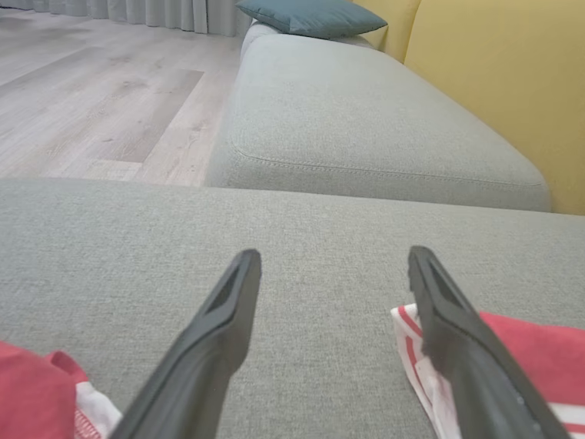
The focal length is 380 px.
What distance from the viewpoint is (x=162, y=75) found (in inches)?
79.70

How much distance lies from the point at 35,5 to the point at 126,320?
13.322 ft

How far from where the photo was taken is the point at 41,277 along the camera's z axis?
24.2cm

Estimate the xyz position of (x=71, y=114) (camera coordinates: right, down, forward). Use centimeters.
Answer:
(-80.5, -38.6, 145.3)

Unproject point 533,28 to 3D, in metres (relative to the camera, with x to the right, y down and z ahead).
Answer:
(0.494, -0.394, 0.718)

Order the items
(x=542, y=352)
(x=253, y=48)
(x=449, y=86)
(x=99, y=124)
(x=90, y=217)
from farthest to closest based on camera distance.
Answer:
(x=99, y=124) > (x=253, y=48) > (x=449, y=86) > (x=90, y=217) > (x=542, y=352)

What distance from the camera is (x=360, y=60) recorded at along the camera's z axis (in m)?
1.105

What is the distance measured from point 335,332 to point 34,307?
0.170 metres

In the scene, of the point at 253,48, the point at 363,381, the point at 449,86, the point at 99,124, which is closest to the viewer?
the point at 363,381

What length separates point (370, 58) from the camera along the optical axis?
1.217 m

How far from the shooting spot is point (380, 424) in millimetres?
170

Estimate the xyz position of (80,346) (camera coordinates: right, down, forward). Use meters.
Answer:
(-0.107, 0.064, 0.198)

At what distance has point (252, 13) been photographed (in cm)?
162.4

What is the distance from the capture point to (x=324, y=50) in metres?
1.176

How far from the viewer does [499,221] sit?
36.2 cm

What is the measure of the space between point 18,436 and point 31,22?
3563 millimetres

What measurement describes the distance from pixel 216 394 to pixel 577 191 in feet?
2.343

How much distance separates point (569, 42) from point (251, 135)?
1.940ft

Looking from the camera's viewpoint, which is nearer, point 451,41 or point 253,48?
point 451,41

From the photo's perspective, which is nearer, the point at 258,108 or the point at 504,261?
the point at 504,261

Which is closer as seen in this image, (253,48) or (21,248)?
(21,248)

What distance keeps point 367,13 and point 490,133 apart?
114.5 centimetres

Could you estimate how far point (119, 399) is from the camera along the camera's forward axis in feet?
0.575
